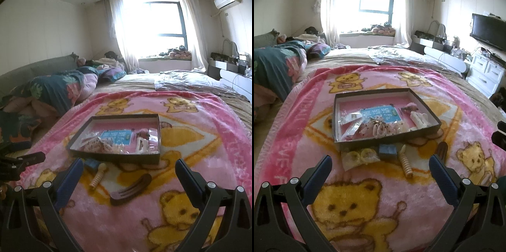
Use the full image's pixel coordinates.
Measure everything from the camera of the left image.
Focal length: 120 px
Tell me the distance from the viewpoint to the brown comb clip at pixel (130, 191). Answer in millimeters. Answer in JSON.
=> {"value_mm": 236}
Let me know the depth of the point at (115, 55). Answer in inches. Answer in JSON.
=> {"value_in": 98.5}
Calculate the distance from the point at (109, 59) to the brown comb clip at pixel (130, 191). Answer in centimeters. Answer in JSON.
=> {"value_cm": 264.3}
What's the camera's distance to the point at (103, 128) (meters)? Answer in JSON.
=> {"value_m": 0.503}
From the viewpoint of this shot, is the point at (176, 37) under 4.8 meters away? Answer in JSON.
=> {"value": true}
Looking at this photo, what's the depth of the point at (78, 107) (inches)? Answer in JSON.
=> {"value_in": 29.0}
